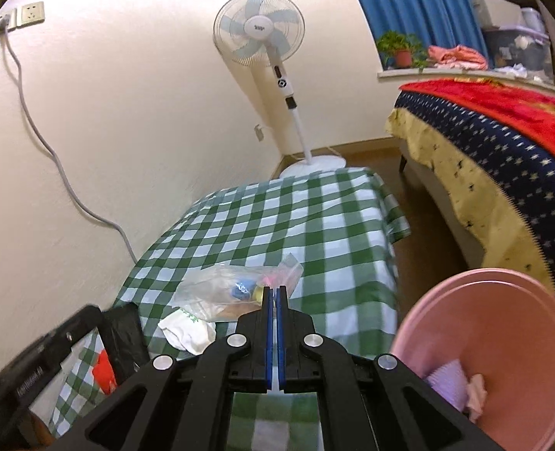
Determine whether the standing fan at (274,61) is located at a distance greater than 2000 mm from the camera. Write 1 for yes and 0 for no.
0

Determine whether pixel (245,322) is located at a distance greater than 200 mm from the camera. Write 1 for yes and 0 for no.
0

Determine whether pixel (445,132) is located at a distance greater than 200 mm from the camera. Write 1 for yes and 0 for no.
1

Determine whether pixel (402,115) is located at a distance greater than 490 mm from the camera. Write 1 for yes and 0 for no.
1

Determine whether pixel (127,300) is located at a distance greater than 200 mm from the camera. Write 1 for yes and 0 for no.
1

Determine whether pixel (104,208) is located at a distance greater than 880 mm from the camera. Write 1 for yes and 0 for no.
0

